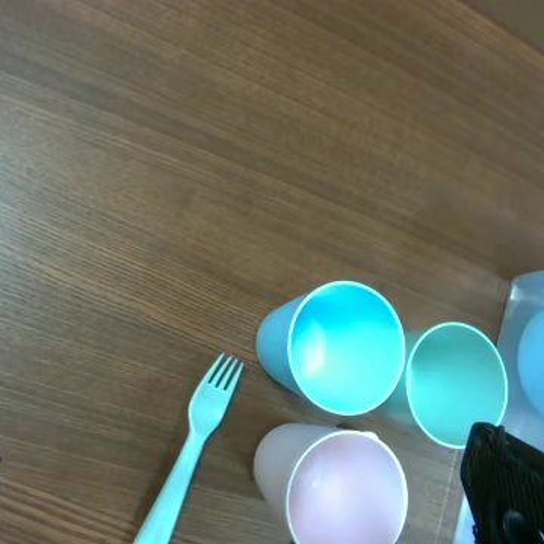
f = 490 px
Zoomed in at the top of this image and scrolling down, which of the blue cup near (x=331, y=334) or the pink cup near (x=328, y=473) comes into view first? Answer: the blue cup
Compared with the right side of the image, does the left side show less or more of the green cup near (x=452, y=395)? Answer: less
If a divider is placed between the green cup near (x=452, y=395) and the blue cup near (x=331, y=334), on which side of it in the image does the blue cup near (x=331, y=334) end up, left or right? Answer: left
